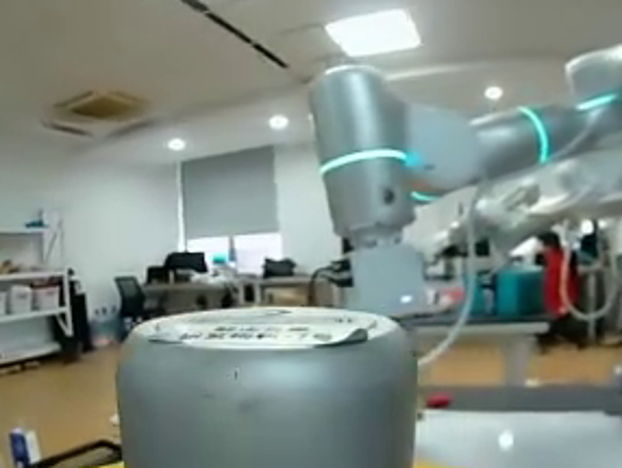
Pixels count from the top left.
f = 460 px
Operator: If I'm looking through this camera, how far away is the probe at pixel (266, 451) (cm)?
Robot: 5.8 cm
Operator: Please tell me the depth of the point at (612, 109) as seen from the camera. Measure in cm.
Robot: 62.1 cm
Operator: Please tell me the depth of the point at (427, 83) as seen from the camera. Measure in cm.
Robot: 407.5 cm
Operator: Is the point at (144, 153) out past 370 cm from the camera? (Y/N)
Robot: Y
